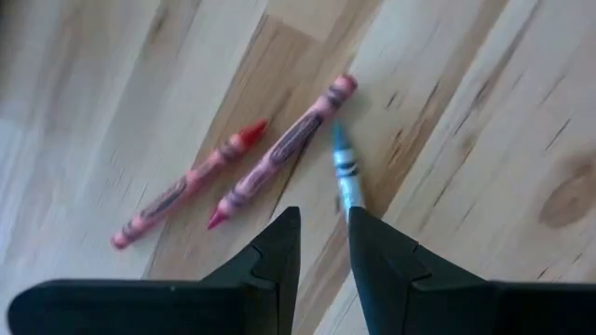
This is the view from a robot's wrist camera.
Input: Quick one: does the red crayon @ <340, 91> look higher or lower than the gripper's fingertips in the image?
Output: higher
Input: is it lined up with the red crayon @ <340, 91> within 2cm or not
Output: no
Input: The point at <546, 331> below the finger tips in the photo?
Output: yes
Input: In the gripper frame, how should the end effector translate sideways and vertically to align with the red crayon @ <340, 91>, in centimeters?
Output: right: 0.7 and up: 4.3
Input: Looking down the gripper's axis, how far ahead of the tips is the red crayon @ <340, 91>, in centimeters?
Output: 3.2
